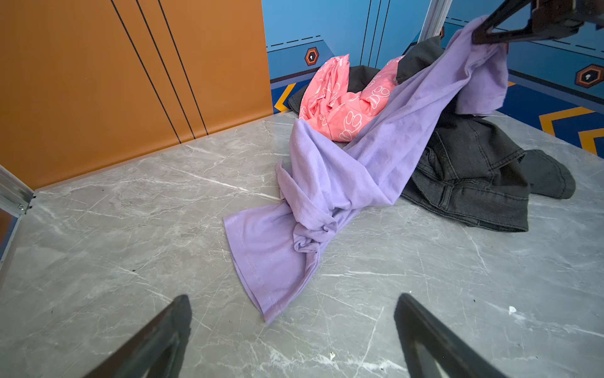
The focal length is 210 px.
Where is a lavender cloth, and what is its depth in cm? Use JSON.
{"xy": [334, 181], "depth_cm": 32.9}
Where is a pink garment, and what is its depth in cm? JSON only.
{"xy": [336, 112], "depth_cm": 48.2}
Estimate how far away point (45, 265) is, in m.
0.337
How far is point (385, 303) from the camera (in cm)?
29.0
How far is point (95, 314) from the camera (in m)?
0.290
